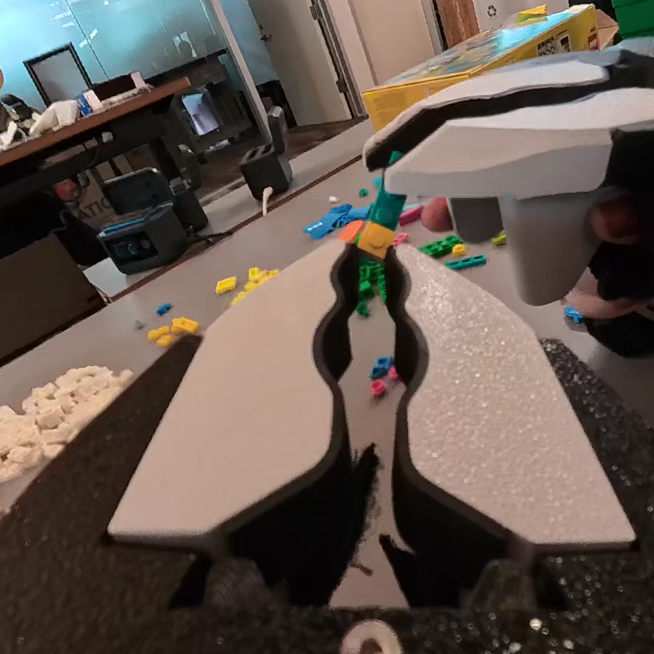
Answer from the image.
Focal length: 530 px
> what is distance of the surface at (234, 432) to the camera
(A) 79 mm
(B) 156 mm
(A)
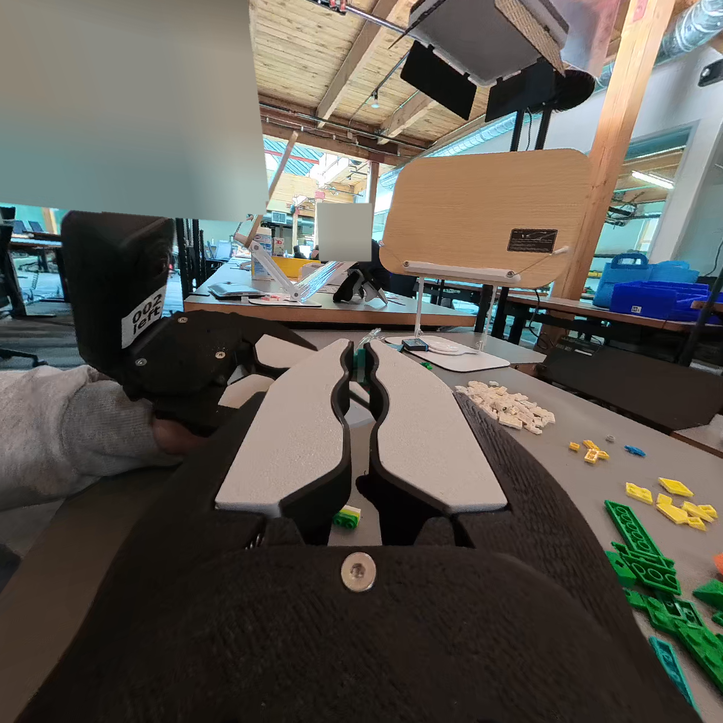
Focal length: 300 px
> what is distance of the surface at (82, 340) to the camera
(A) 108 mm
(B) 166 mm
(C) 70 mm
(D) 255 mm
(B)
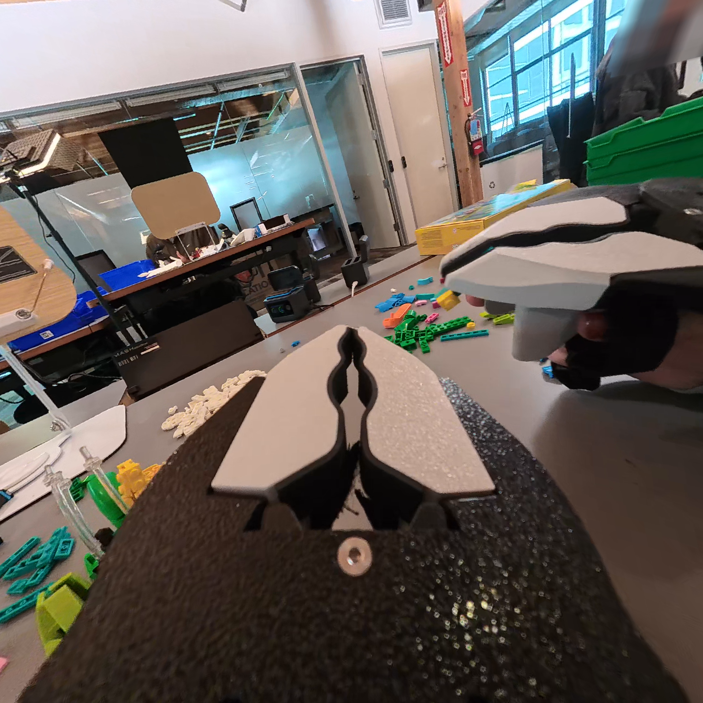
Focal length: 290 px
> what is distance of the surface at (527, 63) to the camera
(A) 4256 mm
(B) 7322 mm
(A)
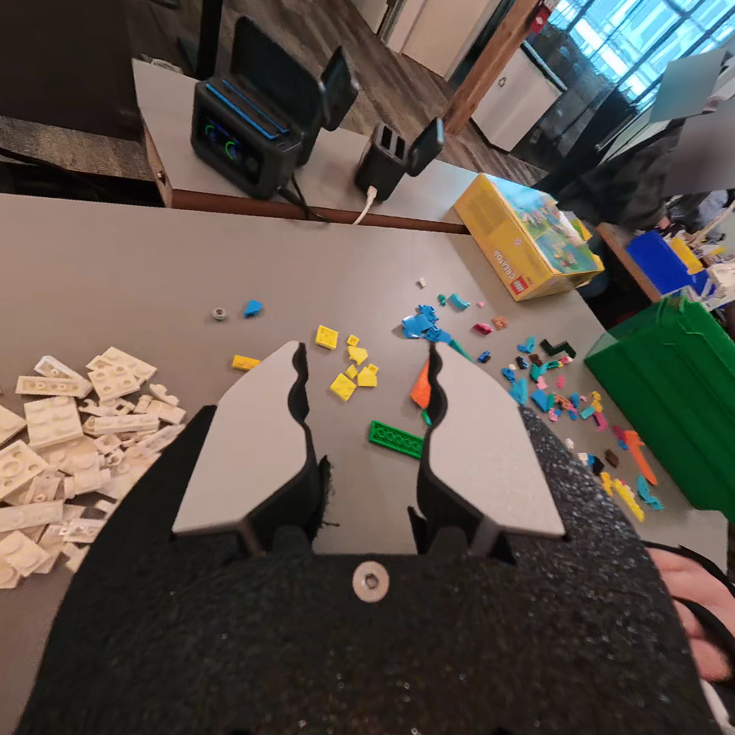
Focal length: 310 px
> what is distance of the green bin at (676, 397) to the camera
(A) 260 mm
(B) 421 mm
(B)
